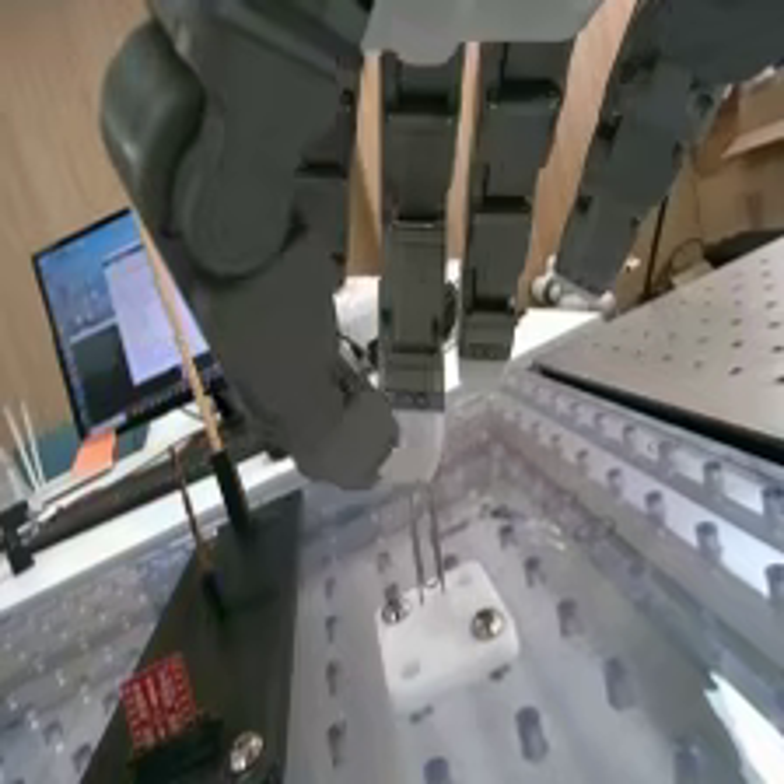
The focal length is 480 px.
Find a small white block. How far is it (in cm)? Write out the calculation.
Position in the image: (439, 638)
Endpoints: (384, 666), (503, 606)
Size in the image = sqrt((503 - 384)^2 + (666 - 606)^2) = 133 px
Physical size: about 3.9 cm
Distance = focal length * physical size / size in the image = 480 * 3.9 / 133 = 14.1 cm
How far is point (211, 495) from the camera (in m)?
0.691
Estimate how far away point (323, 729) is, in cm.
14.3
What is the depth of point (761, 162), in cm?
250.2
